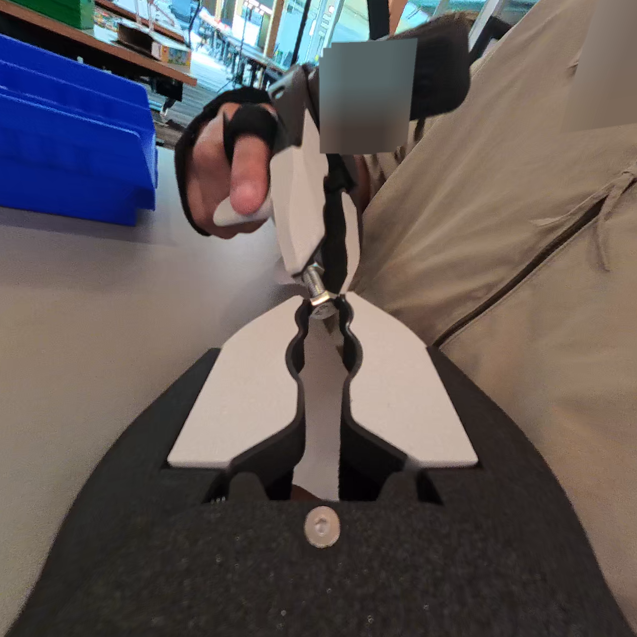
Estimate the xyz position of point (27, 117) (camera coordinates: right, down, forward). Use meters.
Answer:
(-0.233, -0.162, 0.247)

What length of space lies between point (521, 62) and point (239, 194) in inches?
11.98

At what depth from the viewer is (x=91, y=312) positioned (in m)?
0.241

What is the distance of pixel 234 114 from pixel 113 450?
6.49 inches

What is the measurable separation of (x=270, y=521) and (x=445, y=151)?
362mm

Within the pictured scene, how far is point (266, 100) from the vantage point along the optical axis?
8.03 inches

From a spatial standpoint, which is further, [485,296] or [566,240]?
[485,296]

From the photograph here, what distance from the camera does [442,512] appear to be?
50 mm

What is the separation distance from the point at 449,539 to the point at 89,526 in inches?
2.42

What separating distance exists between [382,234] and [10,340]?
35.0cm

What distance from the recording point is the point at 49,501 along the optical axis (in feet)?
0.500

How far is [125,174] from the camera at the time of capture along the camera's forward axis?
299 mm

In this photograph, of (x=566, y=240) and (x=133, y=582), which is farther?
(x=566, y=240)

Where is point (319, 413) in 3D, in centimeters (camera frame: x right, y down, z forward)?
(0.2, 7.8, 24.6)

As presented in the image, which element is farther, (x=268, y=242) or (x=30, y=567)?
(x=268, y=242)

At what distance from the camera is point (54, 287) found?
24.7cm

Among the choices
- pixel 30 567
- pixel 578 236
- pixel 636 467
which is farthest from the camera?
pixel 578 236

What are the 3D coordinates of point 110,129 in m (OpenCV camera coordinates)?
(-0.181, -0.166, 0.267)

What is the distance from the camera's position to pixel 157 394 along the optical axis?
0.211 meters

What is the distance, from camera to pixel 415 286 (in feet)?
1.024

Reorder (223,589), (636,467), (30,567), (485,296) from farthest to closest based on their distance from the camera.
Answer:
(485,296), (636,467), (30,567), (223,589)

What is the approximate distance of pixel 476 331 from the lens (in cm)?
26.3

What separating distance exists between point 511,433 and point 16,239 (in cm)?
38.1
